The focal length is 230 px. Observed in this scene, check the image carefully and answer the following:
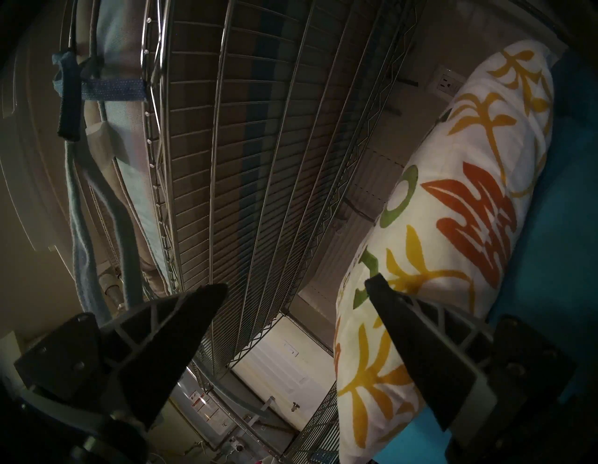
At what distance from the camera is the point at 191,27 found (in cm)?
12.1

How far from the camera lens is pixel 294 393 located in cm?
168.3

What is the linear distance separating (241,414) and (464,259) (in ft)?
8.169

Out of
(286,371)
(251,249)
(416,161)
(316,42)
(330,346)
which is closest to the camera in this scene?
(416,161)

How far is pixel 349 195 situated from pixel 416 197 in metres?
0.603

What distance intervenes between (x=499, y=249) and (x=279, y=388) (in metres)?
2.198

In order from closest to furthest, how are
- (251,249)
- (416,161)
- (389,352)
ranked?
(389,352)
(416,161)
(251,249)

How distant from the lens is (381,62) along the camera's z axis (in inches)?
14.51

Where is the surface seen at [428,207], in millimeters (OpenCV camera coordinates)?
(81, -12, 134)

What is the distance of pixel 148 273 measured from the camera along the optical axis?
452mm

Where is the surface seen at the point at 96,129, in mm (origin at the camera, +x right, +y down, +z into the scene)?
(-173, -85, 166)

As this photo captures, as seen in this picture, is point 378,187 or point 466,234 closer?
point 466,234

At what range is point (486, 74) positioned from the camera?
0.433 feet

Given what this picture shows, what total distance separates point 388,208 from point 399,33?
1.260 feet

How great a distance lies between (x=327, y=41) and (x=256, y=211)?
23.4cm

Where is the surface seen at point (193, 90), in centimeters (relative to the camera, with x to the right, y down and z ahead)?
(-7.5, -10.0, 15.5)

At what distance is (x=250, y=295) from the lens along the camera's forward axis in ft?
1.787

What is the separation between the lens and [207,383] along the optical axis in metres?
0.707

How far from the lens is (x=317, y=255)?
87.9 cm

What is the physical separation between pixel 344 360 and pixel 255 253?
30.5 centimetres

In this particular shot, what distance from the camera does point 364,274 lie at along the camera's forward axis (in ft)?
0.549

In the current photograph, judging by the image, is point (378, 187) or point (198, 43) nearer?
point (198, 43)

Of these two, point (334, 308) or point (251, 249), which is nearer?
point (251, 249)
